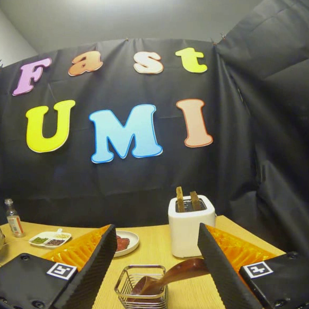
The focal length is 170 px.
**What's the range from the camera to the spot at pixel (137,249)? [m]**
0.462 meters.

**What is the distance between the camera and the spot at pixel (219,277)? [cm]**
7.4 centimeters.

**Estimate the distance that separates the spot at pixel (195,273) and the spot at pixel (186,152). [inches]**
28.7 inches.

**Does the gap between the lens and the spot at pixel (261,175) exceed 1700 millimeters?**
No.

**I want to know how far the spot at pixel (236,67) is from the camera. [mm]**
867 millimeters.

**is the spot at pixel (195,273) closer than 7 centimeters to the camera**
No.

